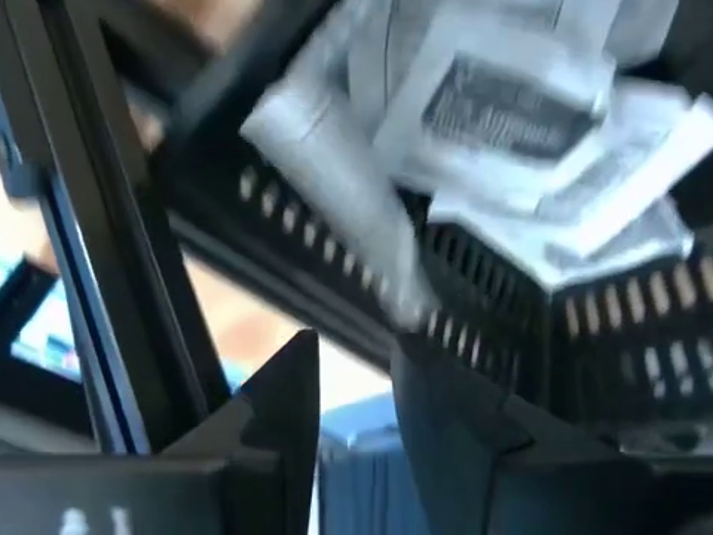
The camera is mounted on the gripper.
Does the surface at column 280, row 335 lie beyond 10cm of the camera? Reply YES or NO.
Answer:
YES
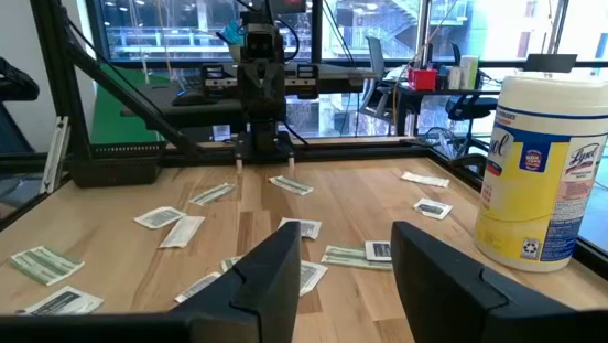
Does the surface at column 552, row 213 lie beyond 17cm of the camera? Reply YES or NO.
Answer:
YES
